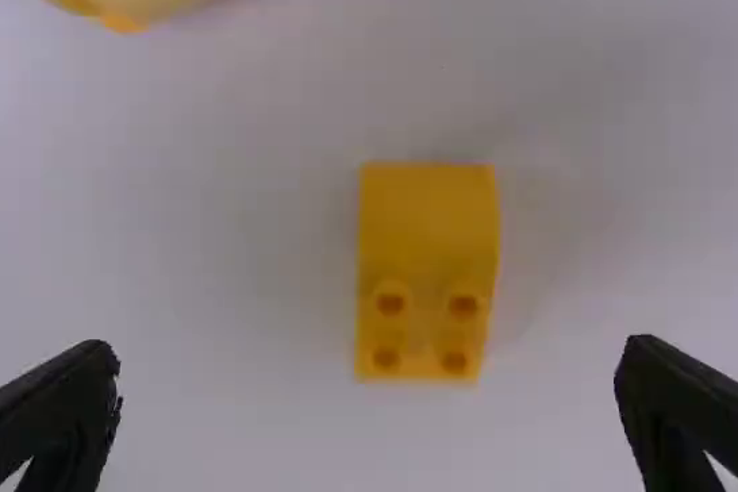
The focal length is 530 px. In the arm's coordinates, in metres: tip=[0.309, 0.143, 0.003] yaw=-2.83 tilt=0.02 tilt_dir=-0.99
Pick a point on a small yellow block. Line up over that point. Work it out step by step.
Small yellow block: at (429, 215)
Where the gripper would land: (370, 284)
Error right in the image ≈ 0.013 m
Error up in the image ≈ 0.015 m
Image right, in the arm's axes = (cos(yaw), sin(yaw)) = (cos(-2.83), sin(-2.83)) = (-0.952, -0.307)
Image up, in the arm's axes = (-sin(yaw), cos(yaw)) = (0.307, -0.952)
Move = error right · image right + error up · image up = 0.013 · (-0.952, -0.307) + 0.015 · (0.307, -0.952) = (-0.008, -0.018) m
Goal = tip + move = (0.309, 0.143) + (-0.008, -0.018) = (0.301, 0.125) m
Length of the move = √((-0.008)² + (-0.018)²) = 0.01970 m
Lined up before moving (within 0.02 m)? 0.01970 < 0.02, so yes
